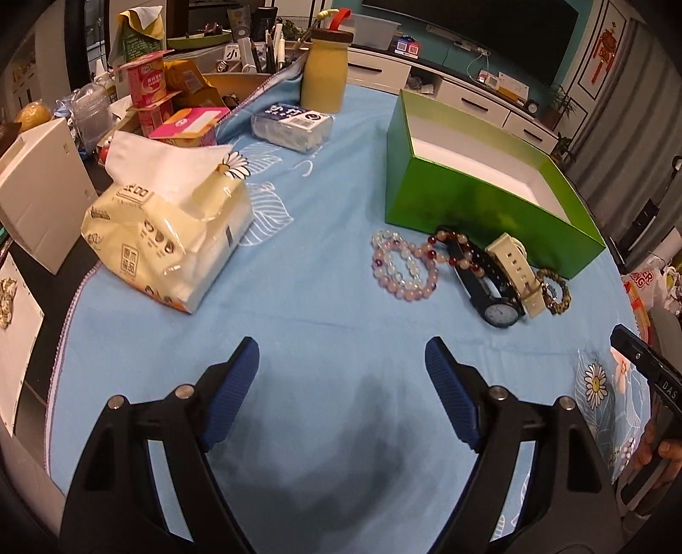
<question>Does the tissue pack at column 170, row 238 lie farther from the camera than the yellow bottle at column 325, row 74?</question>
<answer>nope</answer>
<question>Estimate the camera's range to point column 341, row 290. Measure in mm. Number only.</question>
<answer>186</answer>
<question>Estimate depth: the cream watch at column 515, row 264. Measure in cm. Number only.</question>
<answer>17.1</answer>
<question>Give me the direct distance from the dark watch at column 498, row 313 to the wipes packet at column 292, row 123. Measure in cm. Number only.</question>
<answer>27.8</answer>
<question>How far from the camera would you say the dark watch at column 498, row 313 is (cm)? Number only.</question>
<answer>18.2</answer>
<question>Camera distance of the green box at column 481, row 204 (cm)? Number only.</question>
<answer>19.5</answer>
